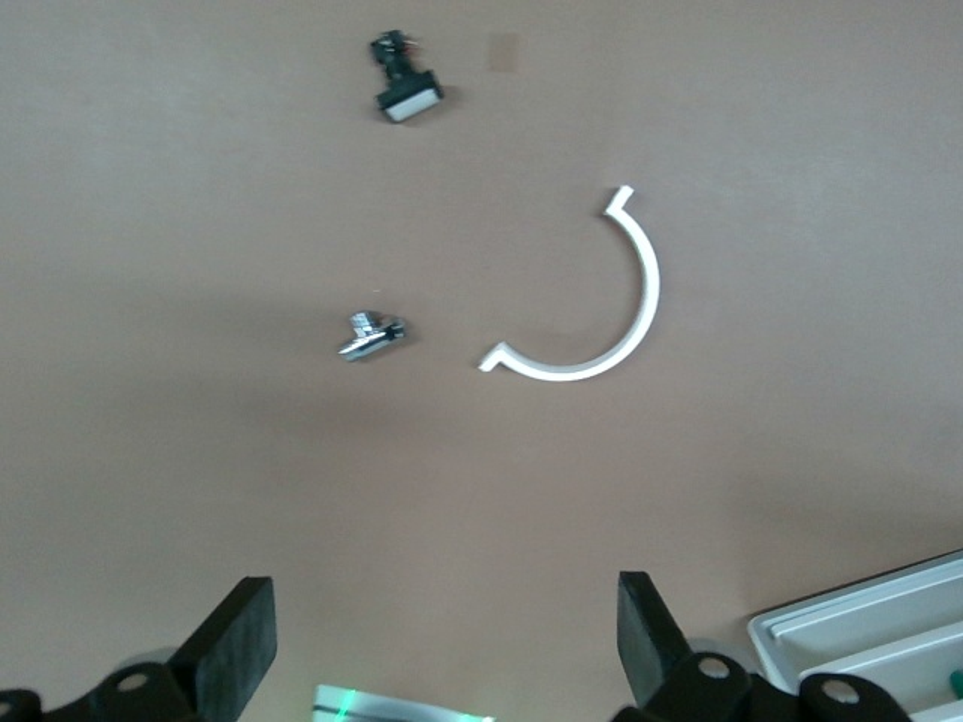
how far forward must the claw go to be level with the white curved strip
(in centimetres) 34.8 centimeters
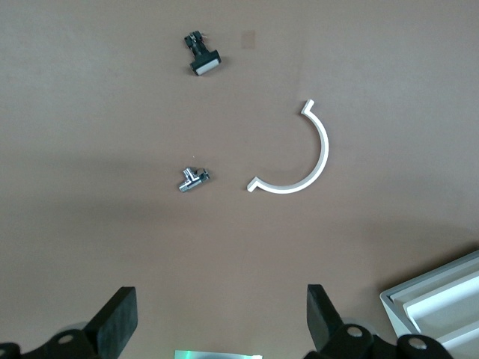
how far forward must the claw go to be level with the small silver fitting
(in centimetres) 36.6 centimeters
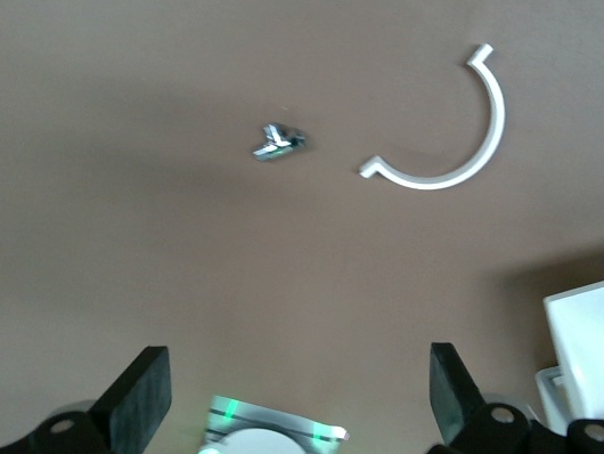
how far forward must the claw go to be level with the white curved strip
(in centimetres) 34.5 centimeters
